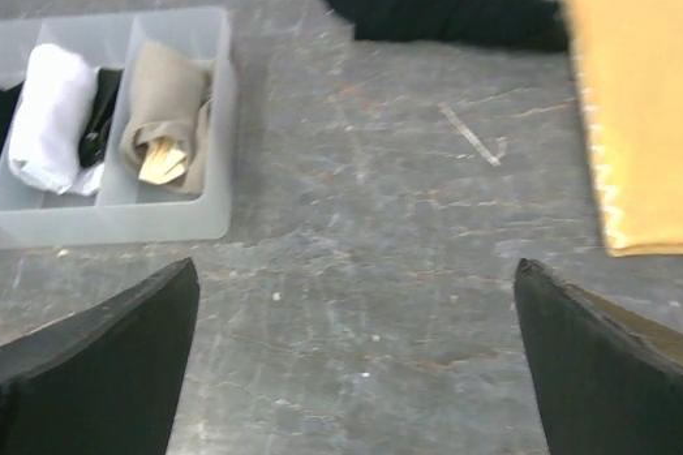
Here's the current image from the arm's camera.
How far does the hand have to reach forward to get level with the white cloth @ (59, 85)?
A. 23.8 cm
B. 16.0 cm
=> A.
How big is the sideways gap from the hand to the white cloth, and which way?
A. 21.5 cm left
B. 21.5 cm right
=> A.
